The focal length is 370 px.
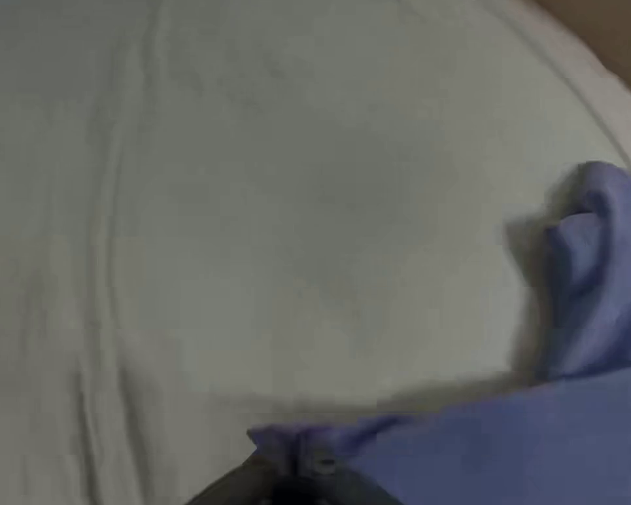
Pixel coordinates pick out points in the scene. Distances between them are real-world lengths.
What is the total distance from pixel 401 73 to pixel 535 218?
0.502ft

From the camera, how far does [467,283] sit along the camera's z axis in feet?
0.603

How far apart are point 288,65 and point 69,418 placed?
0.256 metres

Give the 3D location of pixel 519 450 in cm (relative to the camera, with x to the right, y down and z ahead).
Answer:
(10.1, 9.3, 14.7)

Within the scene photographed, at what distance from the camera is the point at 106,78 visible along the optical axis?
0.217m

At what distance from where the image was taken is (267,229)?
17.5 cm

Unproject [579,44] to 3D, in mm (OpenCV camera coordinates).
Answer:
(531, -432, 558)

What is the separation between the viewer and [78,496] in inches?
3.92

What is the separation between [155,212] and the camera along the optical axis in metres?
0.169

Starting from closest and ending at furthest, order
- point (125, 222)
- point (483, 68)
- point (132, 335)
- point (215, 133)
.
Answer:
point (132, 335) → point (125, 222) → point (215, 133) → point (483, 68)

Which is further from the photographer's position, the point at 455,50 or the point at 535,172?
the point at 455,50

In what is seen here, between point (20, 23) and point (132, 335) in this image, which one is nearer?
point (132, 335)

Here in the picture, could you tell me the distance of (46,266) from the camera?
0.470ft

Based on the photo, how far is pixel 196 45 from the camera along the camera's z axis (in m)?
0.250

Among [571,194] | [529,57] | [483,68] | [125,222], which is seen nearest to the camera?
[125,222]

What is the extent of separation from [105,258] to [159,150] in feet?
0.233

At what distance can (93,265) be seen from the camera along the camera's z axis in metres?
0.149

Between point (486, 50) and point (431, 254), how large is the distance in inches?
12.49

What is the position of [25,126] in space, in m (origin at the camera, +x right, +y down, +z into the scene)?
(-0.184, -0.087, 0.184)

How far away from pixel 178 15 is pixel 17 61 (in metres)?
0.147

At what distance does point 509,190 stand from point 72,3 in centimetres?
44.5

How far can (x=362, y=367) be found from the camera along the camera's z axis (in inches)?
5.92

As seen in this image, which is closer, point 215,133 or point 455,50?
point 215,133
